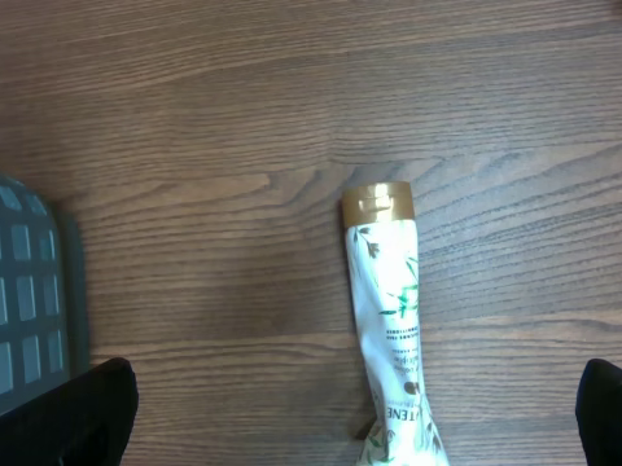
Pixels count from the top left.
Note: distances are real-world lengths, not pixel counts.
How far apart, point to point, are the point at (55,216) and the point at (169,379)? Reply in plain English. I'd say 148 mm.
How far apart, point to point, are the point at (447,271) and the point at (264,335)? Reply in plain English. I'd say 144 mm.
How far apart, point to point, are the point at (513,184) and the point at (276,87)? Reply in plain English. I'd say 195 mm.
